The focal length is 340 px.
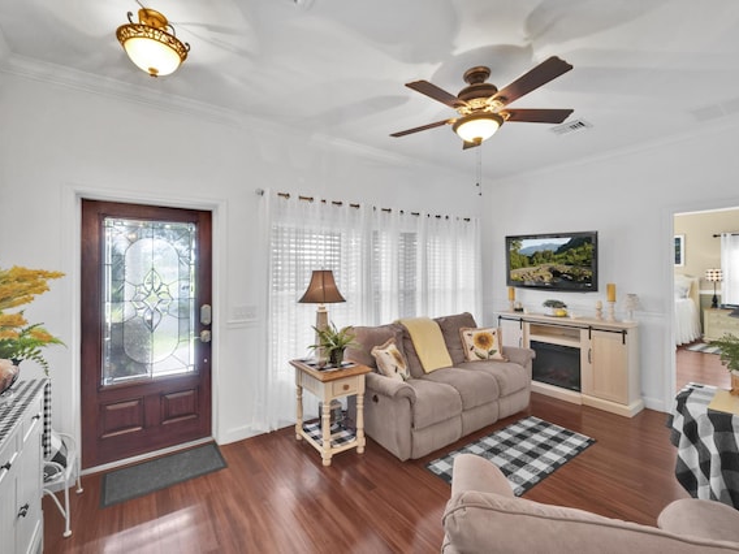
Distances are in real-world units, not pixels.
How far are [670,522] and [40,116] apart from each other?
4.00 m

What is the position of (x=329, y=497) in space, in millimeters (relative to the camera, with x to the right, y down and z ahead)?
(-270, 1492, 2321)

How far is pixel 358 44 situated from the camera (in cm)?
214

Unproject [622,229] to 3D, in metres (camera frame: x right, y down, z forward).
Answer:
(2.97, -0.56, 4.04)

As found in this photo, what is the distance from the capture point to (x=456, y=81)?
2.58 metres

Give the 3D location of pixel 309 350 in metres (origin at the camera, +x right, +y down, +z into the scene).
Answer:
(-0.61, 0.74, 3.44)

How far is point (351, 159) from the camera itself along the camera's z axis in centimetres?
385

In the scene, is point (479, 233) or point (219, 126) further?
point (479, 233)

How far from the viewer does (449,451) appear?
289cm

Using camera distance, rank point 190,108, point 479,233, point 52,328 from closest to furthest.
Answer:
point 52,328 < point 190,108 < point 479,233

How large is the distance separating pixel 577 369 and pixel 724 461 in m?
2.47

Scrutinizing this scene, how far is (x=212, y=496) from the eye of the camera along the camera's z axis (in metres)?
2.34

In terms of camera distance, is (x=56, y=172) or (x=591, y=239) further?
(x=591, y=239)

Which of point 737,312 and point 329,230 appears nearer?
point 737,312

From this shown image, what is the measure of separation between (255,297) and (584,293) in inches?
157

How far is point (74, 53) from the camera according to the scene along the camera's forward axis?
221 cm

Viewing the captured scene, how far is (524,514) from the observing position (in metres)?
0.74

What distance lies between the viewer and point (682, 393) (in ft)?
6.56

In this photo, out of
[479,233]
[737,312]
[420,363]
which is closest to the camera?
[737,312]

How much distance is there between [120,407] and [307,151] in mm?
2814

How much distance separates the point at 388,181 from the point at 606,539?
3880 mm

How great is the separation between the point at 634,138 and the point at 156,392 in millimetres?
5251

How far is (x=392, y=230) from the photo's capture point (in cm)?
407
